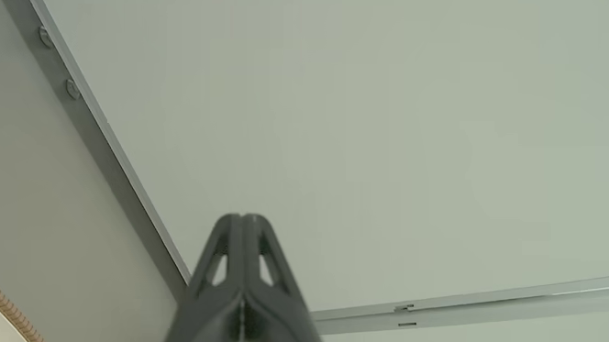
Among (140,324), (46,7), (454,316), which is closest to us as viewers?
(46,7)

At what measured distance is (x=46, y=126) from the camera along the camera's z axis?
684 millimetres

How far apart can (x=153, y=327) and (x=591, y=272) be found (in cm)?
79.4

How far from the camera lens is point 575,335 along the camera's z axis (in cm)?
91.4

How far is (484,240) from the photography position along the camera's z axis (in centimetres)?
81.1

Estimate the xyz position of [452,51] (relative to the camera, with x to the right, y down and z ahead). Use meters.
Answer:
(0.193, -0.157, 0.642)

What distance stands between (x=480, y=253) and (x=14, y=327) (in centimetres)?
73.2

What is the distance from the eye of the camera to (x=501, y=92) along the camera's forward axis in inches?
26.29

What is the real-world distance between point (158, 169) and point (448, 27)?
1.619ft

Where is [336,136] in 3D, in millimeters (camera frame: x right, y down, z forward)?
(48, -54, 721)

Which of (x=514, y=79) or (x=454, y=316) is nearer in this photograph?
(x=514, y=79)

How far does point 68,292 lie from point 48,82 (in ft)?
1.170

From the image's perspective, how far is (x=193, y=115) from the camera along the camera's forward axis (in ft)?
2.328

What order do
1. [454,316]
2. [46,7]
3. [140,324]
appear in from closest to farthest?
[46,7], [140,324], [454,316]

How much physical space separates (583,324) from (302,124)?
0.661 m

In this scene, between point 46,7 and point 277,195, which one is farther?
point 277,195

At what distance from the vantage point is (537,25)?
616 millimetres

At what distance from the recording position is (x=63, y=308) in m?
0.631

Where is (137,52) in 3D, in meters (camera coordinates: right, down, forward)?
(-0.251, -0.181, 0.659)

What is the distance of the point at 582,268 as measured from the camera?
82.2cm

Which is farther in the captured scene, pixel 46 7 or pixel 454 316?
pixel 454 316

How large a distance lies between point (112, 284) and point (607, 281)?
859 mm

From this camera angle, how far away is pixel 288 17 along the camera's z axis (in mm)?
631
